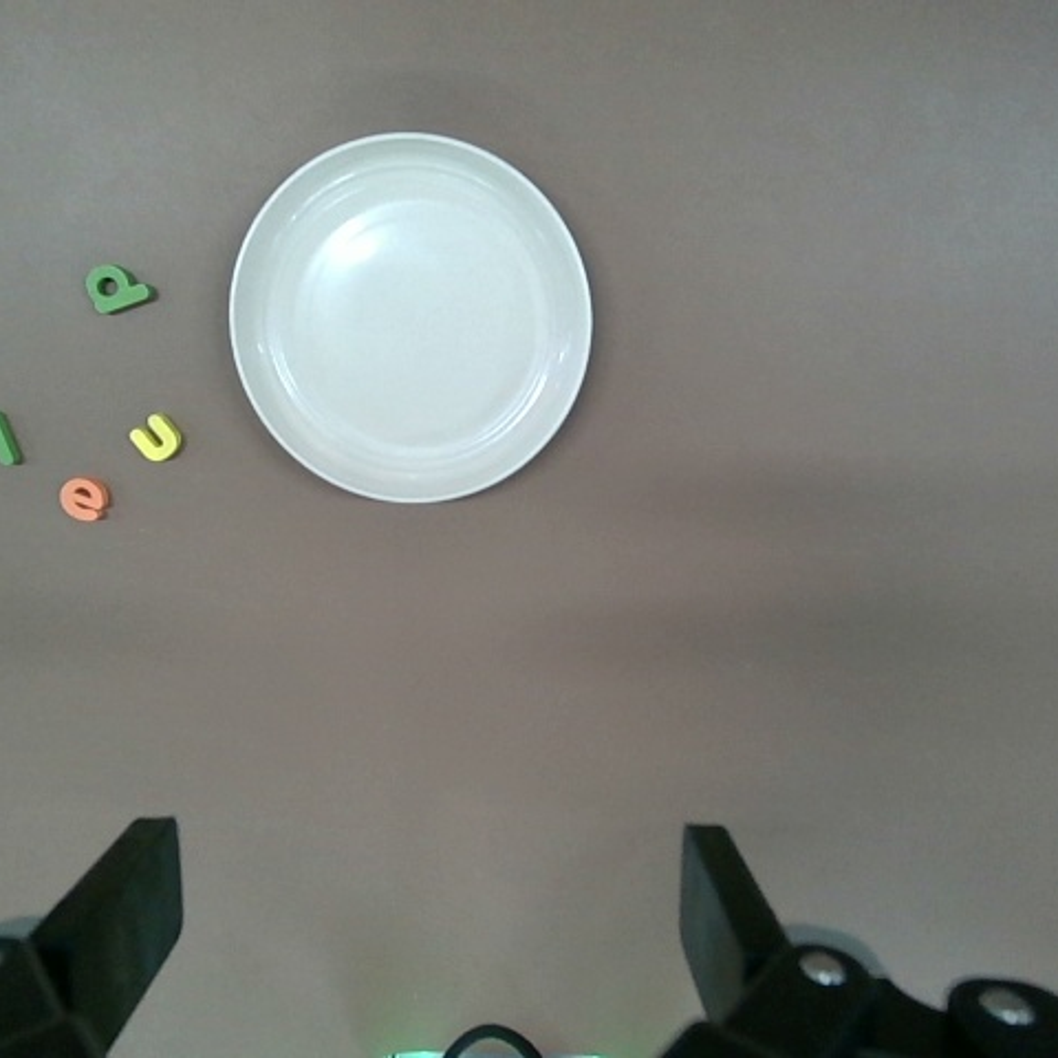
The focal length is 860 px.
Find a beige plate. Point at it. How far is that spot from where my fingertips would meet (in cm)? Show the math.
Where the fingertips would meet: pixel (438, 843), depth ≈ 16.4 cm
Beige plate: pixel (408, 318), depth ≈ 48.8 cm
Forward = object depth − fingertip depth = 48.8 − 16.4 = 32.4 cm
Right of the fingertips ≈ -3.8 cm
Down from the fingertips ≈ -18.2 cm
Distance = √(forward² + right² + down²) = √(32.4² + (-3.8)² + (-18.2)²) = 37.4 cm
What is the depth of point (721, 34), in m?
0.454
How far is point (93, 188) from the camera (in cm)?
46.8
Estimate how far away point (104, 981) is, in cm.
12.0
